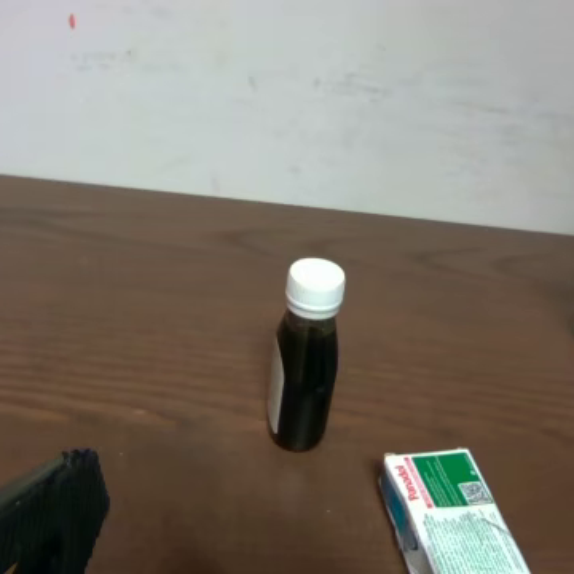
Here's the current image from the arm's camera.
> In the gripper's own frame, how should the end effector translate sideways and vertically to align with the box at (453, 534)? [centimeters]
right 5.5 centimeters; down 13.8 centimeters
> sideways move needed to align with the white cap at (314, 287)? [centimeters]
left 1.1 centimeters
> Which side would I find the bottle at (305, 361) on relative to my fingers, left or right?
left
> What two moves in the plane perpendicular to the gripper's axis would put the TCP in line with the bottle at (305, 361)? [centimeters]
left 1.6 centimeters; down 8.4 centimeters
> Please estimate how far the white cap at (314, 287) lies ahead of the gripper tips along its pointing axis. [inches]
6.4 inches
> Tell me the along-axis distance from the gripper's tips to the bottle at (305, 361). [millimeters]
161 millimeters
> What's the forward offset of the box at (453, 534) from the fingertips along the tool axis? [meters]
0.096 meters
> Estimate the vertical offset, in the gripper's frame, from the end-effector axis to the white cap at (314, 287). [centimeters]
down 4.2 centimeters
